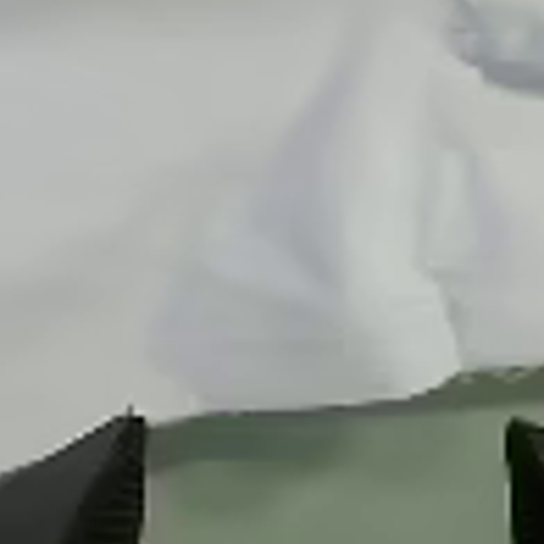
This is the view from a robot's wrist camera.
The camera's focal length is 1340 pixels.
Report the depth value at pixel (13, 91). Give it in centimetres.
30.0 cm
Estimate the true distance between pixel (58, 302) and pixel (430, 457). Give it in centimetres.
11.3 cm
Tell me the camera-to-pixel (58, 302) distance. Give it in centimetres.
30.9 cm
